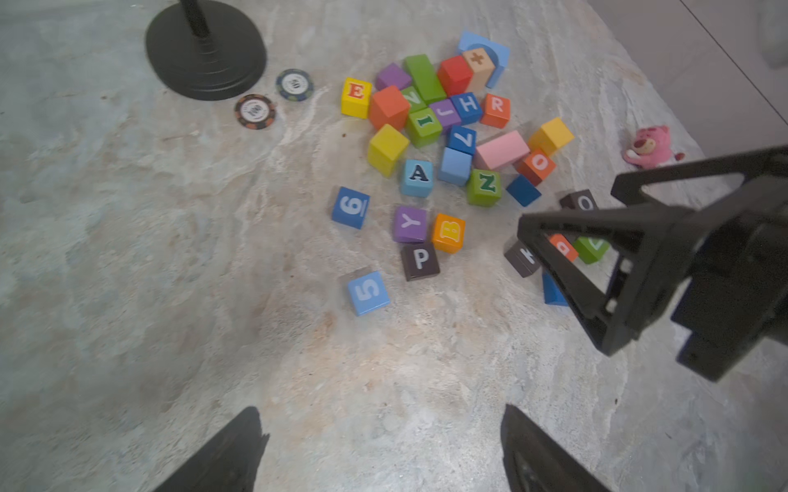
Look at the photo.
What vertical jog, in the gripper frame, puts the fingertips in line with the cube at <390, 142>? up 6.2 cm
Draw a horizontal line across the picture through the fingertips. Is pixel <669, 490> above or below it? below
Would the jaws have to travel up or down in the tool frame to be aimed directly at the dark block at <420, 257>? down
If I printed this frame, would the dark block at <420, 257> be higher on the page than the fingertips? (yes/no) yes
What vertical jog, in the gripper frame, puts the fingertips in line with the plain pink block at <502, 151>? up 5.1 cm
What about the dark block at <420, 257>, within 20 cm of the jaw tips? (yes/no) yes
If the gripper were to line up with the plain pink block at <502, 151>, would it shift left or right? right
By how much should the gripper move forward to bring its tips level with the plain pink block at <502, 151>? 25.2 cm
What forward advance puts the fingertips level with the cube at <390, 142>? 21.9 cm
